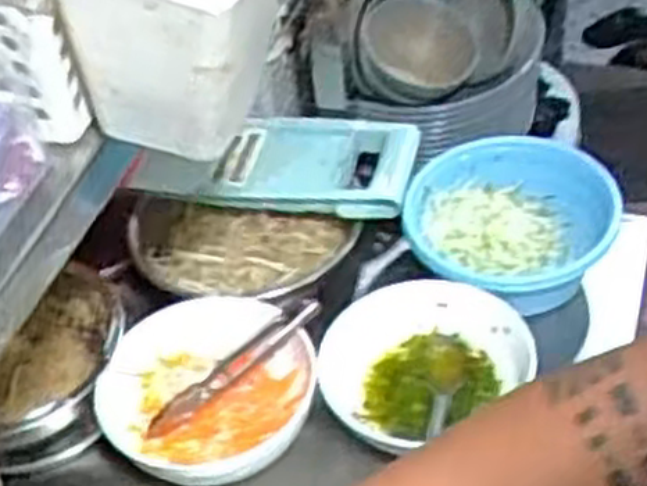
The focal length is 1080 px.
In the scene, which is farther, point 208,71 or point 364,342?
point 364,342

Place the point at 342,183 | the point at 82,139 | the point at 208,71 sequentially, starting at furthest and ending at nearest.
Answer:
1. the point at 342,183
2. the point at 82,139
3. the point at 208,71

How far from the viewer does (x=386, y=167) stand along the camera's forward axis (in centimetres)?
102.5

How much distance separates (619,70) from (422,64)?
5.322ft

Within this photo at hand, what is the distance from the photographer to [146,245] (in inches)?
41.13

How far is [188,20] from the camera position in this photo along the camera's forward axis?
527mm

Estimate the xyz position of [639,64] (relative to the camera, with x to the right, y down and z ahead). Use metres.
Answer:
(0.753, -0.425, 2.581)

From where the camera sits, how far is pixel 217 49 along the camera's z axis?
1.785 feet

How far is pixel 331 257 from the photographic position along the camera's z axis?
99.8 centimetres

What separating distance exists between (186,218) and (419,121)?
0.245m

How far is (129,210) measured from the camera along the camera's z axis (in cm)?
104.3

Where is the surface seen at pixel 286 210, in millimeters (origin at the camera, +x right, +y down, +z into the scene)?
(-34, -31, 1037)

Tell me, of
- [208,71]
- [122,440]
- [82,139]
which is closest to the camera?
[208,71]

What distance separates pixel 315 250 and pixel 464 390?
0.718 ft

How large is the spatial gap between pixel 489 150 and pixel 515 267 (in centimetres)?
13.1

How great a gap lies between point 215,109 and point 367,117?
497mm

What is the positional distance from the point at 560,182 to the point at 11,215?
61.9 cm

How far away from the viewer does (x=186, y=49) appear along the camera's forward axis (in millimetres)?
539

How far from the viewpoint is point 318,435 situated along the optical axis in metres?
0.963

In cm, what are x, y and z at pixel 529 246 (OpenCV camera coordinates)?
(19.4, 0.3, 101.4)

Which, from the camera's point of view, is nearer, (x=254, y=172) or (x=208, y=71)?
(x=208, y=71)

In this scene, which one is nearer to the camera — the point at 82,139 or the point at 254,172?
the point at 82,139

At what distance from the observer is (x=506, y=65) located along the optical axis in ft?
3.581
